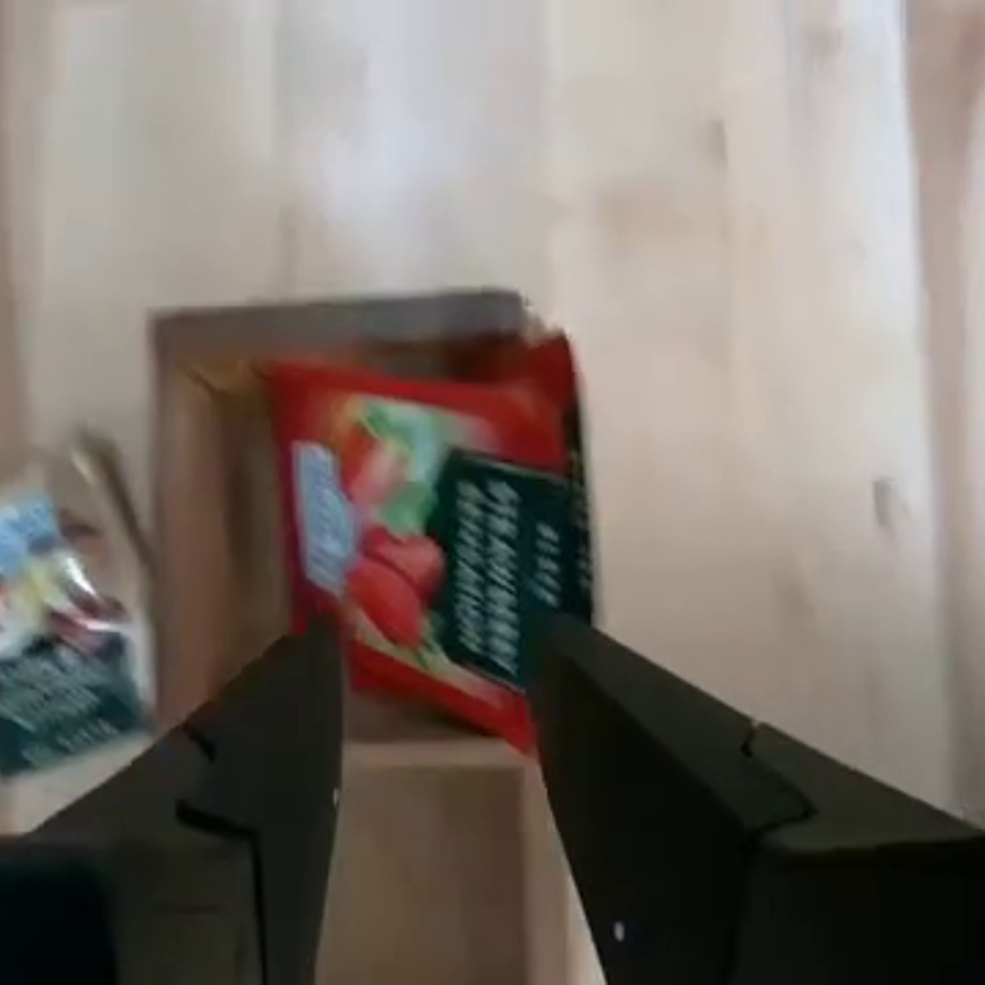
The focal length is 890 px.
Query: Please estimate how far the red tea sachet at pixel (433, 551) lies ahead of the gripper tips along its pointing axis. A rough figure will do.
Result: 4 centimeters
